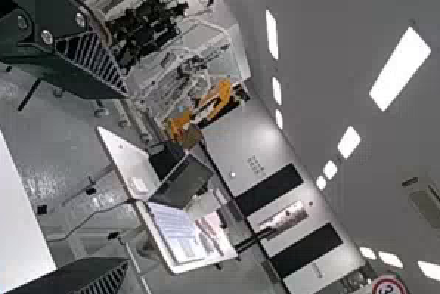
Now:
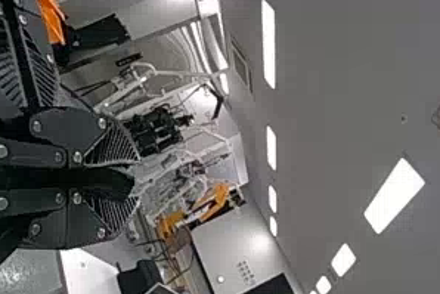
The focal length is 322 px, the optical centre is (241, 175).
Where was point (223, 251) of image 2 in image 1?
[233, 148]
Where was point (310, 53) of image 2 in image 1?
out of view
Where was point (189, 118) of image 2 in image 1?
[184, 8]
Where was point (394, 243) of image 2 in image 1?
[401, 118]
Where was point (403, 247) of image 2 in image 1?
[407, 121]
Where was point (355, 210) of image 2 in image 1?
[359, 90]
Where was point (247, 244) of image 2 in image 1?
[255, 139]
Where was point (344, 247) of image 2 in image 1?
[350, 129]
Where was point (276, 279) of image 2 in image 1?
[285, 170]
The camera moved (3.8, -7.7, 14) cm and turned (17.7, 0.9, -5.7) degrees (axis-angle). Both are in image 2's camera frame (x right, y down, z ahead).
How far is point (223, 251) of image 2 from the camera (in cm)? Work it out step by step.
Same point in image 1: (233, 148)
Lens distortion: small
Corrected for the turn = (233, 148) rotated by (-17.7, -0.9, 5.7) degrees = (225, 248)
Shift in y = 248 - 251 = -3 px, too small to triangulate
Estimated depth ≈ 843.9 cm
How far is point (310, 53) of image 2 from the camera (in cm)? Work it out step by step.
Same point in image 1: out of view, so can't triangulate
Estimated depth ≈ 326.0 cm
